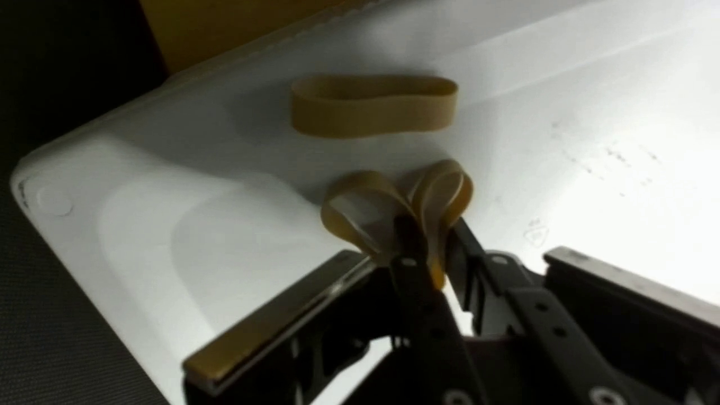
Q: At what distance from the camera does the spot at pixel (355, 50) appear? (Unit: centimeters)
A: 14.3
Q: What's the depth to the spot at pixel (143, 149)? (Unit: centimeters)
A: 15.9
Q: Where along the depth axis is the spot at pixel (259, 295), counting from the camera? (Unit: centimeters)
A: 18.9
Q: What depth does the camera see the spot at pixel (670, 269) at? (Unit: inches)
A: 7.0
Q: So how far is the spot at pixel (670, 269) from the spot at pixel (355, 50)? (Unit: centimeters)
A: 16.0
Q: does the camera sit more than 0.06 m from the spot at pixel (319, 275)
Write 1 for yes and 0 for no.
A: 1
